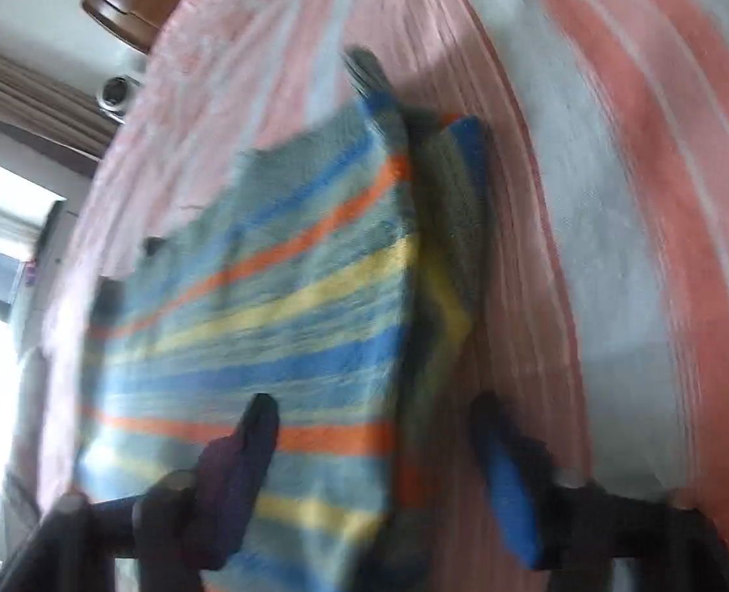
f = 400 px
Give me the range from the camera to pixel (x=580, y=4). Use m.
0.105 metres.
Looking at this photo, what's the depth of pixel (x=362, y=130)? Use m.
0.161 metres.
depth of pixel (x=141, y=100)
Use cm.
102.5 centimetres.
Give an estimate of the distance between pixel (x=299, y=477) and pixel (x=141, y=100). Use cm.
132.4 centimetres.
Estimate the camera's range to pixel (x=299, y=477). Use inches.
5.1 inches.
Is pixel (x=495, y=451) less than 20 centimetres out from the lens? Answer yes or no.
Yes.
